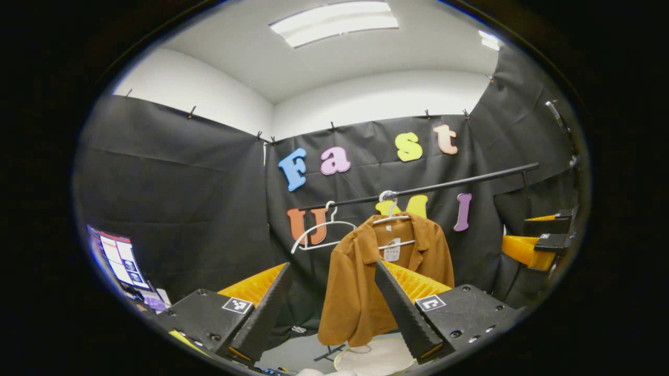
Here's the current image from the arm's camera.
From the lens, point [321, 97] is about 168cm away.
Seen from the camera, point [306, 256] lies at a depth of 105cm.
Depth comparison of point [228, 203] and point [310, 131]: the farther is point [310, 131].
Point [383, 138] is at a depth of 105cm.
In the depth comparison of point [207, 176] and point [266, 101], the closer one is point [207, 176].
